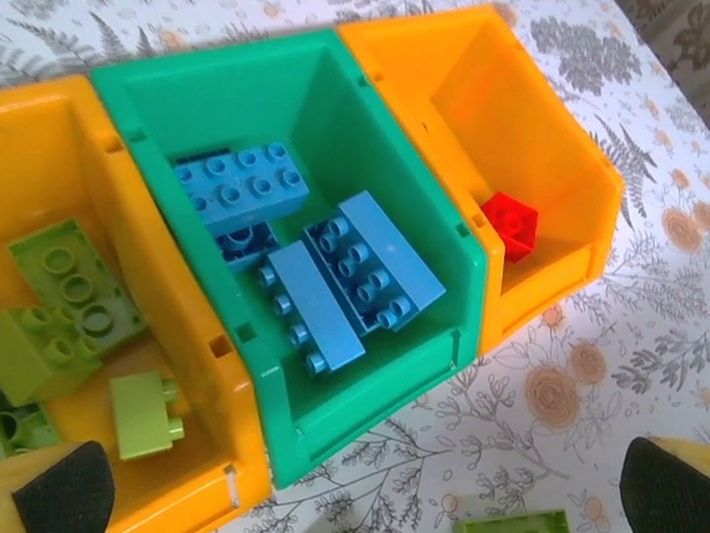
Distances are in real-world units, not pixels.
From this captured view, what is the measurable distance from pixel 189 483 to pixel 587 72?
470mm

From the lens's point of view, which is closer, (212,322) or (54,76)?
(212,322)

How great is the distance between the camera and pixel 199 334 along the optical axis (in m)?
0.184

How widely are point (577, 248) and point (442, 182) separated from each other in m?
0.119

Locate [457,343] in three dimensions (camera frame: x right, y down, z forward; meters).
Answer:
(0.050, 0.038, 0.259)

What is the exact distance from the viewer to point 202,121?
257 millimetres

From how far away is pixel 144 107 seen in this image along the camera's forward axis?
22.7 centimetres

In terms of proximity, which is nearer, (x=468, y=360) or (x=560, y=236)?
(x=468, y=360)

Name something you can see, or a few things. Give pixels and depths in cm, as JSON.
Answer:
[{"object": "containers", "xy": [231, 75], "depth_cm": 24.2}]

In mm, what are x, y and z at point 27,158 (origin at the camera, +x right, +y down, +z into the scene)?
(-134, -45, 216)

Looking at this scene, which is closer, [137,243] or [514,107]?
[137,243]

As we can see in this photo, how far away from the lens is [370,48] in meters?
0.284

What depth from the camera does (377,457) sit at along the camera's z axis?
26.7 cm

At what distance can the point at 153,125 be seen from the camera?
0.239m

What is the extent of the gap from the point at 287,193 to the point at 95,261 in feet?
0.311

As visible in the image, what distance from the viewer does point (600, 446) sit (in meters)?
0.318

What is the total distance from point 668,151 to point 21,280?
0.507m

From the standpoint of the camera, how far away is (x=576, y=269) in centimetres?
31.6
